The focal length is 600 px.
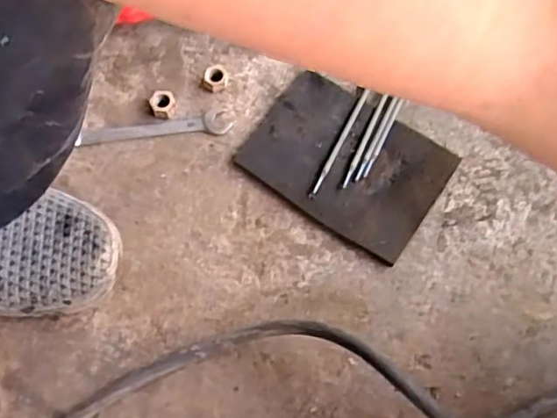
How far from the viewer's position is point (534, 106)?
0.124m

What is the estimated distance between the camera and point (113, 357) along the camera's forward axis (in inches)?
19.26

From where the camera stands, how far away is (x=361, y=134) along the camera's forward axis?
1.792 feet

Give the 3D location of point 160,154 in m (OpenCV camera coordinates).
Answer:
(-0.107, -0.049, 0.545)

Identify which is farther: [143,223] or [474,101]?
[143,223]

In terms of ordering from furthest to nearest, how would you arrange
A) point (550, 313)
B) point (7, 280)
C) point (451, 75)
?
point (550, 313) > point (7, 280) > point (451, 75)

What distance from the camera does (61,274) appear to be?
0.461m

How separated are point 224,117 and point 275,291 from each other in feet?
0.553

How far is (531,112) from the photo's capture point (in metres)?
0.126

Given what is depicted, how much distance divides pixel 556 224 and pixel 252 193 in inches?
10.78

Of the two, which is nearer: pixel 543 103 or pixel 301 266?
pixel 543 103

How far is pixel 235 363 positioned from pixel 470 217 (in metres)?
0.243

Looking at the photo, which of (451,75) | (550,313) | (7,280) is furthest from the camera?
(550,313)

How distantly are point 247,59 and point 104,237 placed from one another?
0.219 metres

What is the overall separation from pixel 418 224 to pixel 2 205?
1.094 feet

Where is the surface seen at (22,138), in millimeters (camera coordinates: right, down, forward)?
(-99, -27, 235)

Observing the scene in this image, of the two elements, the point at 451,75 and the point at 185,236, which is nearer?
the point at 451,75

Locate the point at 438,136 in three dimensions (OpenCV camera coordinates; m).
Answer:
(0.150, -0.068, 0.554)

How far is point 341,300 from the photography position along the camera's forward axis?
509 millimetres

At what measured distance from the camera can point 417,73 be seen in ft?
0.361

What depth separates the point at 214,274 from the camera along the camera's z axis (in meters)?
0.516

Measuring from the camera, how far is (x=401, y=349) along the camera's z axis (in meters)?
0.494

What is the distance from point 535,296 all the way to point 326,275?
18.1 centimetres
